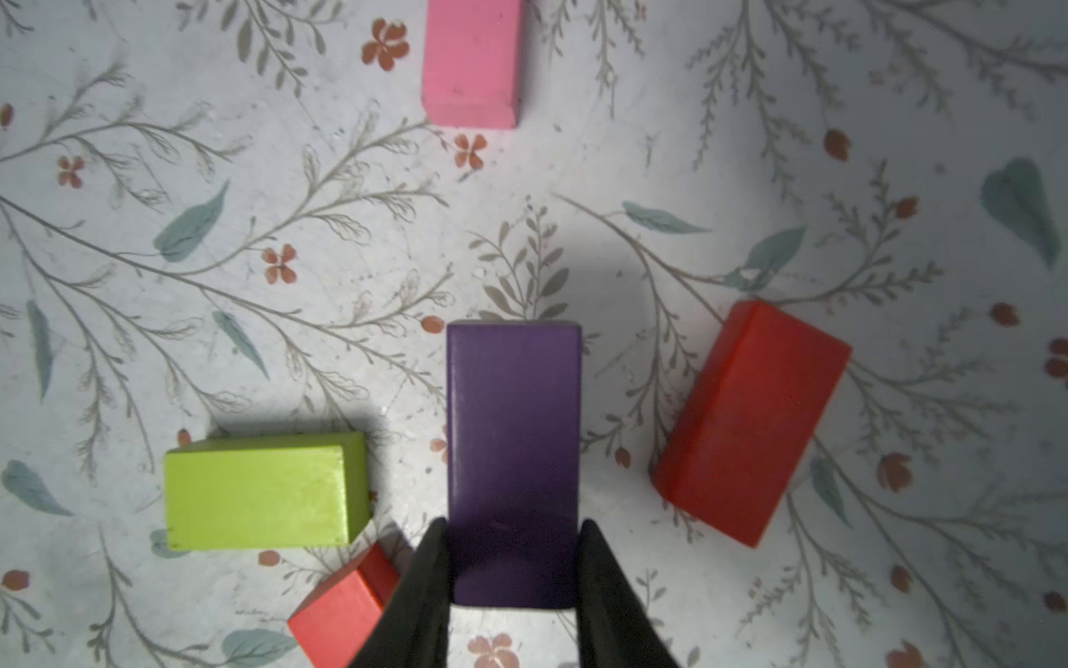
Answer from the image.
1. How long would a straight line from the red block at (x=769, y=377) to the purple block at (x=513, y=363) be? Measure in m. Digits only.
0.076
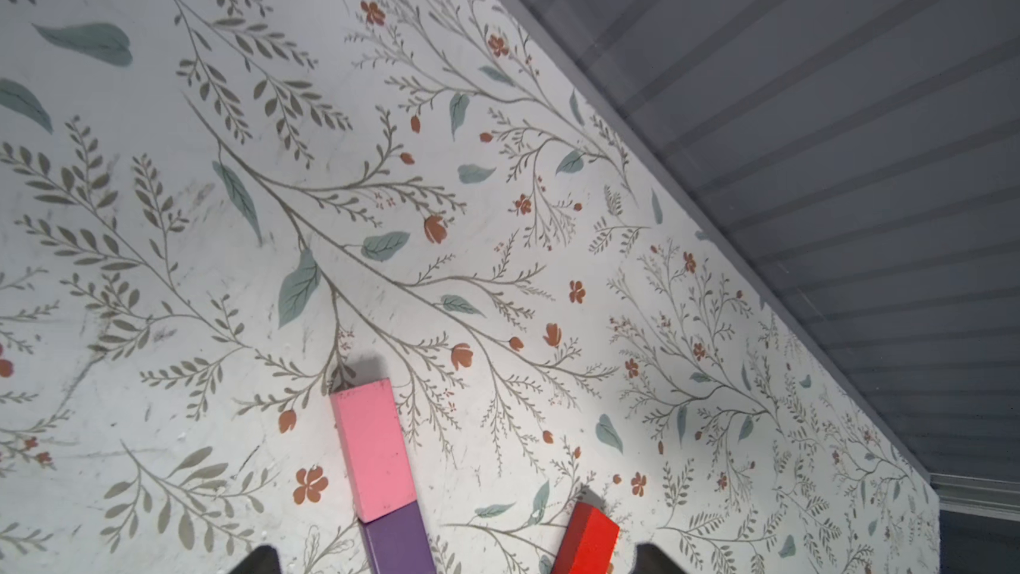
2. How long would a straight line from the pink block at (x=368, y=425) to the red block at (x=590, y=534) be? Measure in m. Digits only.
0.159
